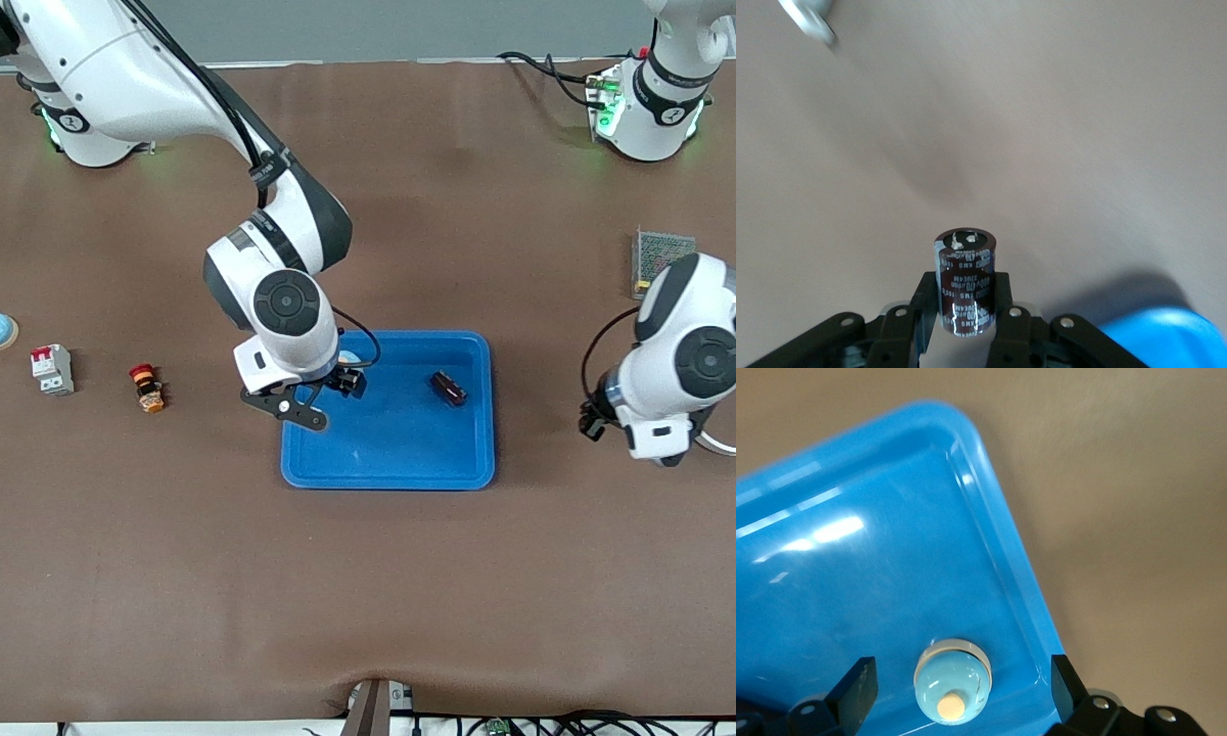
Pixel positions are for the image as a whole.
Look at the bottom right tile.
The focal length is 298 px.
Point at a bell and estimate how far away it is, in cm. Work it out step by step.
Pixel: (963, 686)
Endpoints: (915, 669), (989, 694)
Apparent span = √((989 − 915)² + (694 − 669)²) = 78 px
Physical span ≈ 6.2 cm
Depth = focal length × physical span / apparent span = 298 × 6.2 / 78 = 23.7 cm
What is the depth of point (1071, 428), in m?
0.222
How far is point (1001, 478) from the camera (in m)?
0.227
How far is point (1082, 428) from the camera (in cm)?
22.2
